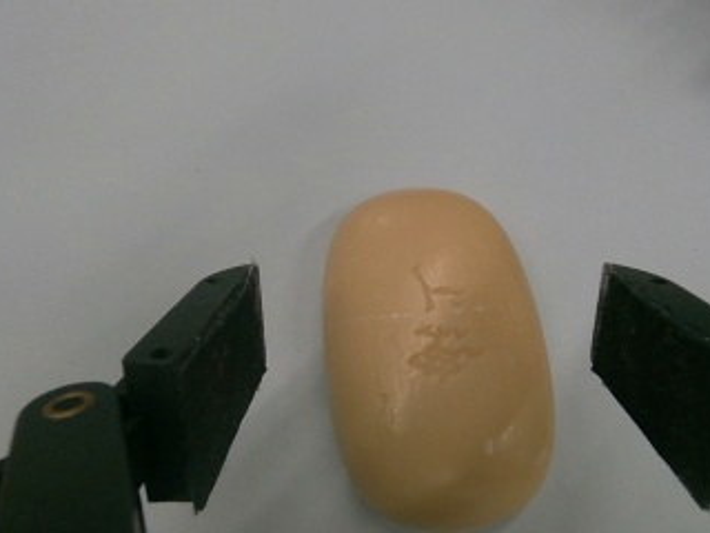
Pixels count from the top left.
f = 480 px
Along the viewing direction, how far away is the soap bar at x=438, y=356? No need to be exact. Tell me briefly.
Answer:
Roughly 12 cm from the viewpoint.
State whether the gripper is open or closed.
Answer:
Open
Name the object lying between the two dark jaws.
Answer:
It is a tan, rounded bar that looks like soap.
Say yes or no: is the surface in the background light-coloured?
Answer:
Yes, it is light-coloured.
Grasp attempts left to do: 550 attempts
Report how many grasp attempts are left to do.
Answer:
There are 550 grasp attempts left to do.
